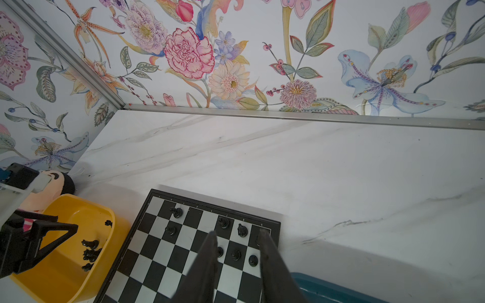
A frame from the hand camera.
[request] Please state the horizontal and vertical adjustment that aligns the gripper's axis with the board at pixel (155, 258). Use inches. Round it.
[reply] left by 6 in and down by 10 in
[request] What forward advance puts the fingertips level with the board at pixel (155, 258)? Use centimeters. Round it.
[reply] 14 cm
